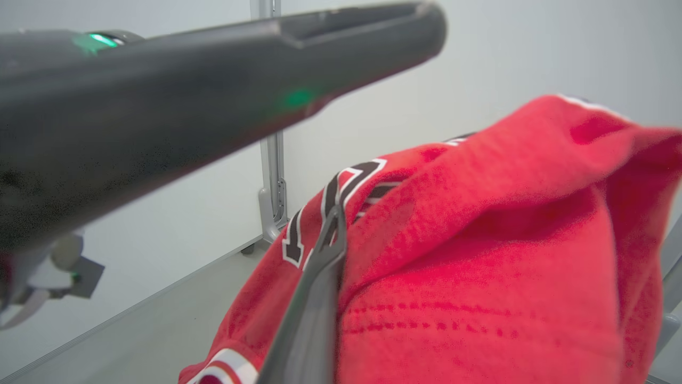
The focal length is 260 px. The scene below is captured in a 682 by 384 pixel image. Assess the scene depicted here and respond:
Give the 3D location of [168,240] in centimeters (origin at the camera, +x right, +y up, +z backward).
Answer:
(-41.7, -11.7, -62.6)

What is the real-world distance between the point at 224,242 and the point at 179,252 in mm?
129

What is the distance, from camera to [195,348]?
2.004ft

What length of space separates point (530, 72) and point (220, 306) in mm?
912

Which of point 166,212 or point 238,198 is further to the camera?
point 238,198

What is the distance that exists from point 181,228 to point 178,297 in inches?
9.48

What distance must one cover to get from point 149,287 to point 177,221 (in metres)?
0.170

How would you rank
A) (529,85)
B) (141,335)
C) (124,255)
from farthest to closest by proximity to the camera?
(141,335) > (124,255) > (529,85)

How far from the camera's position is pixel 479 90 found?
21.12 inches

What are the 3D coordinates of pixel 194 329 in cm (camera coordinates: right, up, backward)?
(-37.0, -34.9, -65.4)

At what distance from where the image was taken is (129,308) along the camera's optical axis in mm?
589

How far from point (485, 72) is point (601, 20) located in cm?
18.7

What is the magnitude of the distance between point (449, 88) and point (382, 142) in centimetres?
20.1

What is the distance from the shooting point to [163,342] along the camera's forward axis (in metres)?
0.618

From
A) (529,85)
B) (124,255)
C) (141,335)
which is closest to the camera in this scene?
(529,85)

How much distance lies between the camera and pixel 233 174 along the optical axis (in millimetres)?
725

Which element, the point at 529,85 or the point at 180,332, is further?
the point at 180,332

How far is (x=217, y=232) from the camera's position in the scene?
0.737m

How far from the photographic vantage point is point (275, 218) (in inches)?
38.88

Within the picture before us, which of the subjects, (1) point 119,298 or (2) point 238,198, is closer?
(1) point 119,298

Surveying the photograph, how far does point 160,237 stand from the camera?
0.608 m

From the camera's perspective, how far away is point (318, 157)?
82.6cm

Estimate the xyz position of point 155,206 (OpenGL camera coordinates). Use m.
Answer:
(-0.415, -0.033, -0.579)
